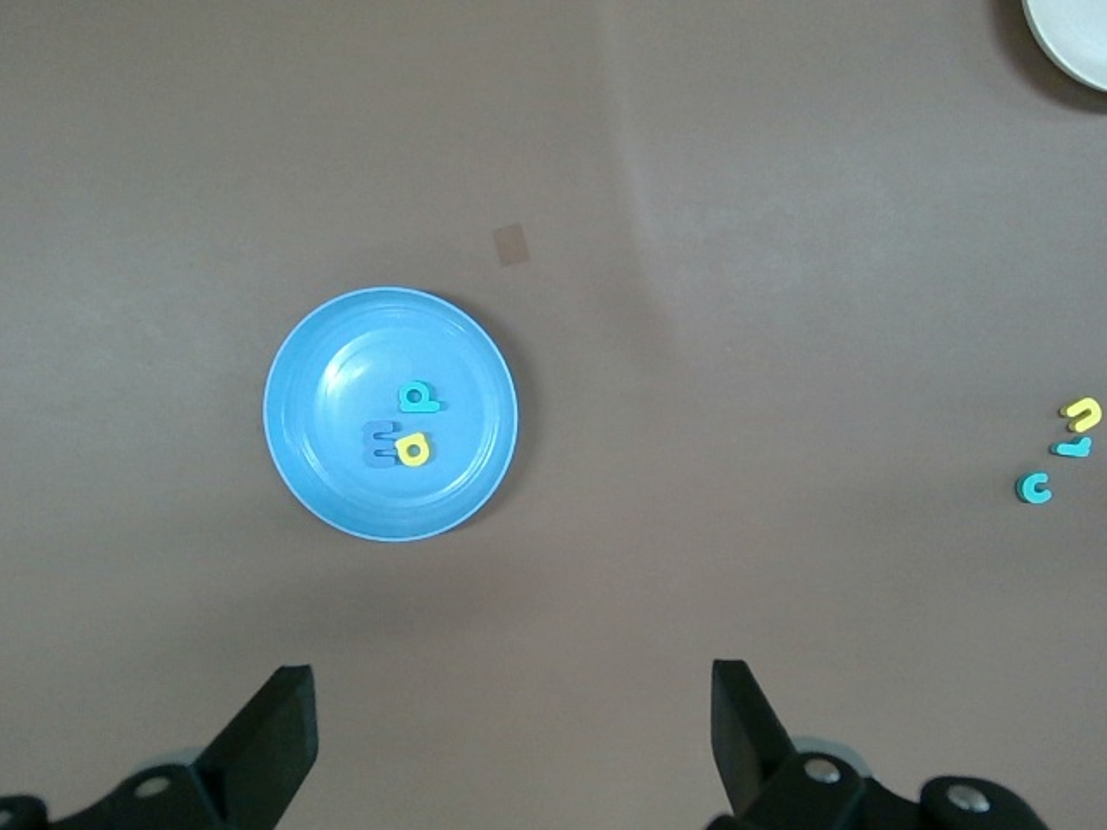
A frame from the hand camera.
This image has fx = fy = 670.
Before the grasp: does the blue plate fit within a 0.12 m grip aperture?
A. Yes
B. No
Answer: B.
camera to the blue plate distance pls
A. 0.538 m
B. 0.786 m
Answer: A.
